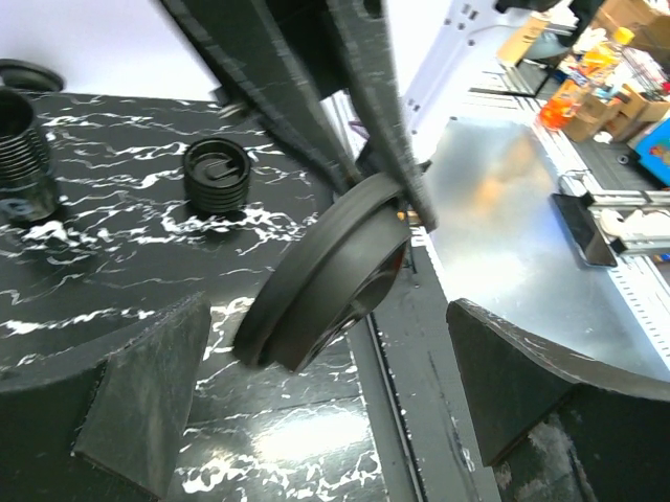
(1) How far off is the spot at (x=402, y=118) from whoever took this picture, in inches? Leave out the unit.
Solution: 5.4
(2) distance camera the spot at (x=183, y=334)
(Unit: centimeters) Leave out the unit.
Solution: 12.1
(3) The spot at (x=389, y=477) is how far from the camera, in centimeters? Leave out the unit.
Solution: 44.5
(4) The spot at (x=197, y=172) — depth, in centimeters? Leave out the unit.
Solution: 53.7
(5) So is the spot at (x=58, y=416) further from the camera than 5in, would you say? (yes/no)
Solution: no
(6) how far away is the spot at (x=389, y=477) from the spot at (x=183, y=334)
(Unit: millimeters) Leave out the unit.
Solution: 406
